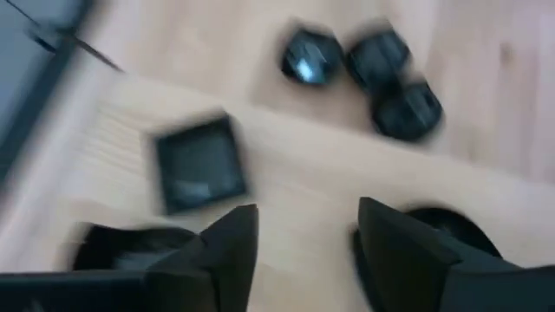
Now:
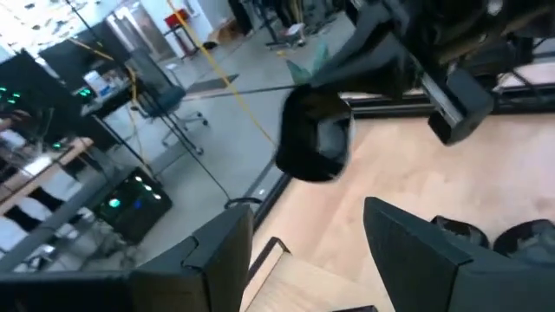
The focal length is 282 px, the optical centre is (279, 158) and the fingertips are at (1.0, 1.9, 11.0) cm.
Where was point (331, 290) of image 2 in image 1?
[177, 104]
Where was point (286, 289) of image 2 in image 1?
[116, 113]
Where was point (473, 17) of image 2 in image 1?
out of view
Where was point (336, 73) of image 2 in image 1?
out of view
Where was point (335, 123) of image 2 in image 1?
out of view
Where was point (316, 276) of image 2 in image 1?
[155, 91]
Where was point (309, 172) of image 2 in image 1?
out of view
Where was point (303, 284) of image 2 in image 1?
[140, 104]
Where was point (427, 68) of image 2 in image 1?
out of view
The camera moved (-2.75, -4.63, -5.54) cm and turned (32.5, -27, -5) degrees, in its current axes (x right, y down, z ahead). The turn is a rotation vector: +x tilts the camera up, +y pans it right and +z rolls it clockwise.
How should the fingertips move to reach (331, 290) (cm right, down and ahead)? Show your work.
Match in image 1: (177, 104)
Lens distortion: small, but the parallax is too slight for a reliable depth
Depth by eye ≈ 30.1 cm
Right of the camera = (x - centre x) · depth / focal length = (331 - 279) · 30.1 / 282 = 5.6 cm
Down from the camera = (y - centre y) · depth / focal length = (290 - 158) · 30.1 / 282 = 14.1 cm
From the fingertips = (right, down, depth) - fingertips = (5.6, 14.1, 30.1) - (1.0, 1.9, 11.0) = (4.6, 12.2, 19.1) cm
Between the fingers? no
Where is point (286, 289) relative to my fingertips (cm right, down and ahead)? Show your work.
Match in image 1: (116, 113)
Lens distortion: small
Corrected for the turn = (116, 113) rotated by (-32.5, 27, 5) degrees = (259, 270)
Shift in x = 259 - 286 = -27 px
Pixels from centre = 259 - 279 = -20 px
Depth = (focal length · move right - pixels from centre · move ahead) / shift = (282 · (-2.75) - (-20) · (-5.54)) / (-27) = (-775.5 - 110.8) / (-27) = -886.3 / (-27) = 32.8 cm
Right of the camera = (x - centre x) · depth / focal length = (286 - 279) · 32.8 / 282 = 0.8 cm
Down from the camera = (y - centre y) · depth / focal length = (289 - 158) · 32.8 / 282 = 15.2 cm
From the fingertips = (right, down, depth) - fingertips = (0.8, 15.2, 32.8) - (1.0, 1.9, 11.0) = (-0.2, 13.3, 21.8) cm
Between the fingers? no
